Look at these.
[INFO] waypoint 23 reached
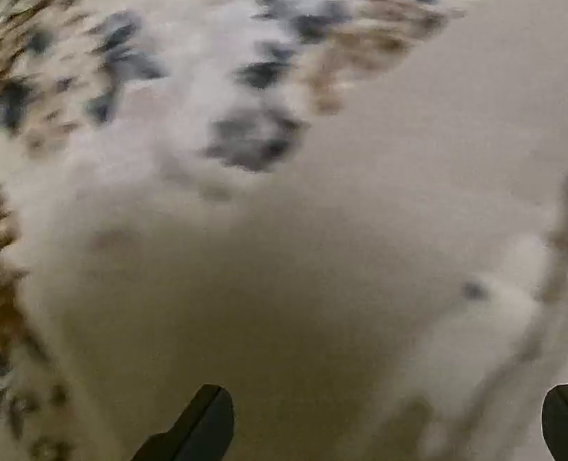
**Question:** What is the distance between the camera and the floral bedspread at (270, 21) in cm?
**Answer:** 24.3

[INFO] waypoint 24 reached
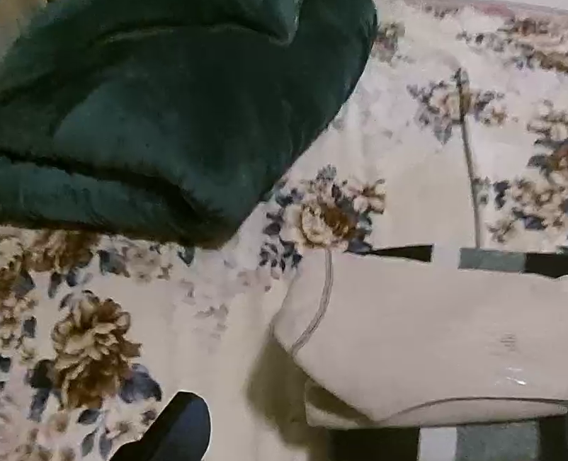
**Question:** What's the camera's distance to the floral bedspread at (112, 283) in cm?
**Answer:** 53.8

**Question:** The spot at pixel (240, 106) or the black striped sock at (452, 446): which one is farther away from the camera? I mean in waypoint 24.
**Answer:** spot at pixel (240, 106)

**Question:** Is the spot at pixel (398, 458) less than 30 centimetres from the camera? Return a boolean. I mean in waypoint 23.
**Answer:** True

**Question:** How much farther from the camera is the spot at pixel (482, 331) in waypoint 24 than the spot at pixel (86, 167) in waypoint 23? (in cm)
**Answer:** 4.3

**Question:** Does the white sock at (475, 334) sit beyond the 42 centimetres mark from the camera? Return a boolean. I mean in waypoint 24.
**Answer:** False

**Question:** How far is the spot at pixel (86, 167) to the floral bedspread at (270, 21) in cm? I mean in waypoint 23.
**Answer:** 13.8

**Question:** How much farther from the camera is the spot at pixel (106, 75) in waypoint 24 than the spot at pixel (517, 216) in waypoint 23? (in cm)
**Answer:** 45.1

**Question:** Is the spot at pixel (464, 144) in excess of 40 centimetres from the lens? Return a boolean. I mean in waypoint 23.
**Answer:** False

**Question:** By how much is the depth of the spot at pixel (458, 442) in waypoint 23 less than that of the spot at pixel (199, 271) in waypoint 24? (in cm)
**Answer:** 37.9

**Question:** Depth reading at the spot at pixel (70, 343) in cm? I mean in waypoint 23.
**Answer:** 22.3

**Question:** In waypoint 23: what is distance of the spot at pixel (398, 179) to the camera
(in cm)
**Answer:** 18.2

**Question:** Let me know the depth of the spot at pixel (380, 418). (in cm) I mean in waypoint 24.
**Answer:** 26.3

